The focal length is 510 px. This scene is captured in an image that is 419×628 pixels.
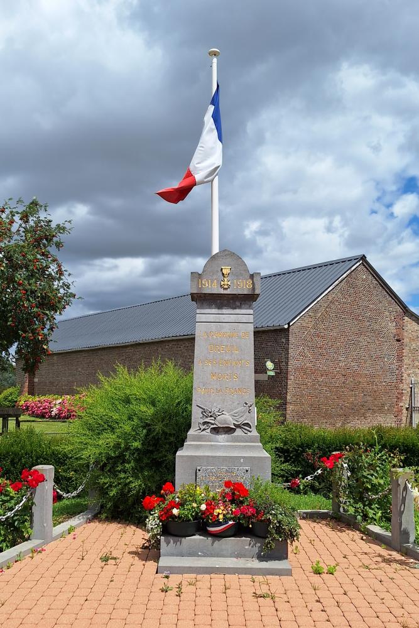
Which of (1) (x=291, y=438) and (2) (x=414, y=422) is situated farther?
(2) (x=414, y=422)

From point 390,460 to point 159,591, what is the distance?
13.1 ft

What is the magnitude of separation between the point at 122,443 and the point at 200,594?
289cm

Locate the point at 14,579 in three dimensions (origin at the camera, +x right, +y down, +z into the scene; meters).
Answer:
(-1.89, 2.57, 4.92)

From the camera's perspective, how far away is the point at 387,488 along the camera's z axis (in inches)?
266

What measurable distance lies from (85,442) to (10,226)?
719 centimetres

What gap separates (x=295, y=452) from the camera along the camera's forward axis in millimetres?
9352

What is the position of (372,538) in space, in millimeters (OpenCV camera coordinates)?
(2035, 2798, 6352)

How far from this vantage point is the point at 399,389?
1956cm

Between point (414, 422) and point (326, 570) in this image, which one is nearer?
point (326, 570)

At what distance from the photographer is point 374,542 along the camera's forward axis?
6.19 m

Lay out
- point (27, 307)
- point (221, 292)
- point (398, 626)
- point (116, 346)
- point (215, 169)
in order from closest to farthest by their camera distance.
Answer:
point (398, 626) → point (221, 292) → point (215, 169) → point (27, 307) → point (116, 346)

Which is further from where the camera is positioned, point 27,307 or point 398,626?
point 27,307

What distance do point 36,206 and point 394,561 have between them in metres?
11.2

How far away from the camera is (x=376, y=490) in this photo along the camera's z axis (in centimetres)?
685

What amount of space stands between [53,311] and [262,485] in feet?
28.5

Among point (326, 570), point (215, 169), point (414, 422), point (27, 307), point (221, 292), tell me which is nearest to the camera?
point (326, 570)

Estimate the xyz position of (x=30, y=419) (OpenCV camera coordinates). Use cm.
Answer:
(-900, 529, 2561)

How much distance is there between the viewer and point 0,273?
11.7 metres

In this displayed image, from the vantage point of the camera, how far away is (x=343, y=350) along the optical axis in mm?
17953

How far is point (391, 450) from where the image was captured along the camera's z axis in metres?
9.52

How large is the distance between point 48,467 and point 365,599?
152 inches

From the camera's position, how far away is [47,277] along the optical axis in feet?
42.1
